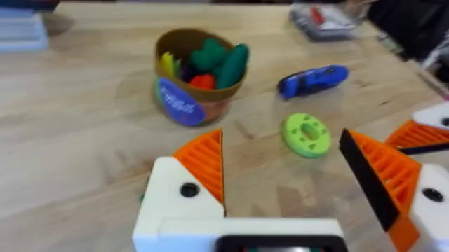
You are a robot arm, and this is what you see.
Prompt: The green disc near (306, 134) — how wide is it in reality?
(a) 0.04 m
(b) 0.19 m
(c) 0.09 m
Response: (c)

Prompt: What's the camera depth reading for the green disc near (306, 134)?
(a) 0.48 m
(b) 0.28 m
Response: (a)

